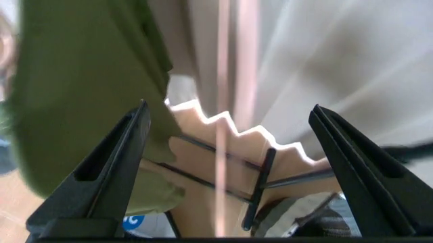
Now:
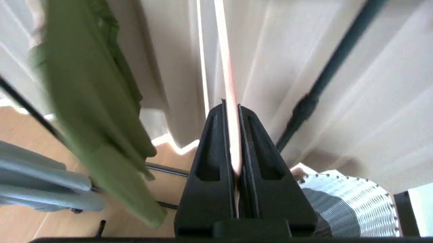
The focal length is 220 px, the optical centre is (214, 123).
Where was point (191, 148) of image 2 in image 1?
[217, 118]
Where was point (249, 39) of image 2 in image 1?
[321, 27]
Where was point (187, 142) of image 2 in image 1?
[215, 113]
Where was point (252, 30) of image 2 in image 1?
[329, 16]
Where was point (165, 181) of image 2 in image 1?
[186, 150]
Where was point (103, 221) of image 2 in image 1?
hidden
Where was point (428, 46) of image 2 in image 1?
out of view
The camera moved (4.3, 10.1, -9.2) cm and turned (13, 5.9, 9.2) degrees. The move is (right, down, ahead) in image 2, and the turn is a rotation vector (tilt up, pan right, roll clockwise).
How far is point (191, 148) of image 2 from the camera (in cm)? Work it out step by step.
Same point in image 1: (217, 118)
Lens distortion: small
Corrected for the turn = (217, 118) rotated by (-13, -5.9, -9.2) degrees = (197, 170)
Shift in y = 170 - 148 = 22 px
Pixels from centre = 170 - 123 = 47 px
Depth = (focal length × move down - pixels from centre × move ahead) / shift = (220 × 10.1 - 47 × (-9.2)) / 22 = (2222 - (-432.4)) / 22 = 2654.4 / 22 = 120.7 cm
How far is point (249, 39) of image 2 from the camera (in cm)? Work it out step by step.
Same point in image 1: (321, 27)
Lens distortion: small
Corrected for the turn = (321, 27) rotated by (-13, -5.9, -9.2) degrees = (277, 72)
Shift in y = 72 - 39 = 33 px
Pixels from centre = 72 - 123 = -51 px
Depth = (focal length × move down - pixels from centre × move ahead) / shift = (220 × 10.1 - (-51) × (-9.2)) / 33 = (2222 - 469.2) / 33 = 1752.8 / 33 = 53.1 cm
